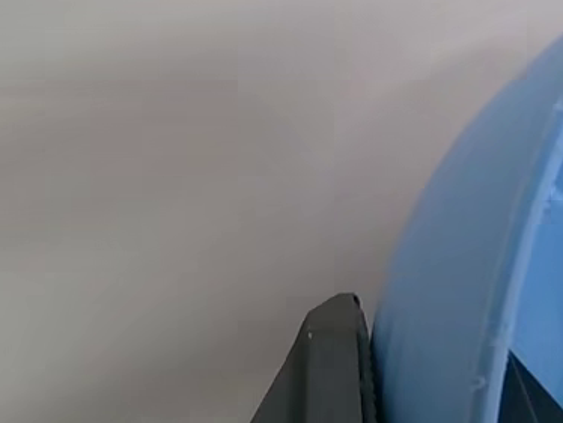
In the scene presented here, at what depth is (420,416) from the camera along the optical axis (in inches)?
2.39

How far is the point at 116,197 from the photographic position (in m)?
0.119

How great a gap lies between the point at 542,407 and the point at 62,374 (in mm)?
79

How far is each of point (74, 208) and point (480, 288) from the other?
0.085m

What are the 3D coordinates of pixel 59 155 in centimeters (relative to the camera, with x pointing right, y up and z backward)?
(-4.3, 1.1, -11.9)

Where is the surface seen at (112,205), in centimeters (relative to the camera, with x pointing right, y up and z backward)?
(-3.3, 0.1, -11.9)

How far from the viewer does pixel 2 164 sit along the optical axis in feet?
0.376

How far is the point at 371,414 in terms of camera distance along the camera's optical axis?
0.212 ft

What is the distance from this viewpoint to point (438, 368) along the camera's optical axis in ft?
0.195

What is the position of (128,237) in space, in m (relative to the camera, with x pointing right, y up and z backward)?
(-0.030, -0.005, -0.117)

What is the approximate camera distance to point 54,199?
0.116 m

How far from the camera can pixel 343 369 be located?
6.9 centimetres

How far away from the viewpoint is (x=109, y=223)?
117 mm

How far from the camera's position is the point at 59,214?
115 mm
